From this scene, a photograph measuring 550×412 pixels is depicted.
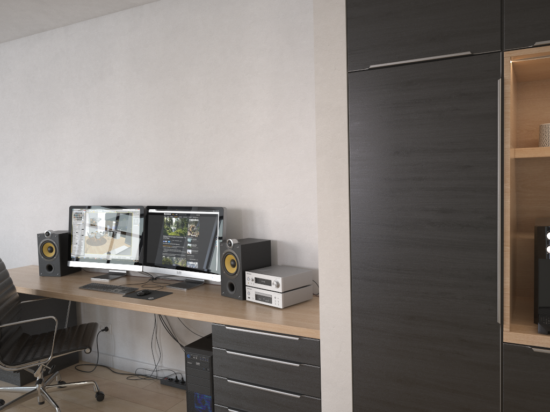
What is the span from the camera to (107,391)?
3310 mm

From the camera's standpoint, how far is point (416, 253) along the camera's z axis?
1.95 meters

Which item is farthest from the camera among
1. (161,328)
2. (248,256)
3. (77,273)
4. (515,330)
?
(77,273)

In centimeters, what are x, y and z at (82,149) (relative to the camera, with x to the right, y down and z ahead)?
(-152, -44, 376)

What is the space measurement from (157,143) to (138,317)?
4.30 feet

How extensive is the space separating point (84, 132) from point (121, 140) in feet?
1.32

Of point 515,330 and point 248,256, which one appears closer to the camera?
point 515,330

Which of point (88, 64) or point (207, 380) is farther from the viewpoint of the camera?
point (88, 64)

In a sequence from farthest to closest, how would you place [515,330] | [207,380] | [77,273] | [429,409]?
[77,273], [207,380], [429,409], [515,330]

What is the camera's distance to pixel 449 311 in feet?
6.24

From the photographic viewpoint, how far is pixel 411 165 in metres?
1.94

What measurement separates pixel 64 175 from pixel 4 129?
0.90 m

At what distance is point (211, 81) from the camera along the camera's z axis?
3.12m

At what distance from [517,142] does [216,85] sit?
1.81 m

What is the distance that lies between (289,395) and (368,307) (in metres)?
0.61

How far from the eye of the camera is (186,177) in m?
3.27

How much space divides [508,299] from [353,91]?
1032mm

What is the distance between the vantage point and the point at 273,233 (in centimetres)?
296

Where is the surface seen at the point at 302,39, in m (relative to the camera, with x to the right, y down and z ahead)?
(0.16, -0.97, 2.78)

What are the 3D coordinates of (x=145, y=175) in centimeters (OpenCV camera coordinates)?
(-94, -22, 345)

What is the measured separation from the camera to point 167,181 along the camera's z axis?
3355 millimetres

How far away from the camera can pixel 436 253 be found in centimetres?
191

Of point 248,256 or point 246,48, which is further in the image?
point 246,48
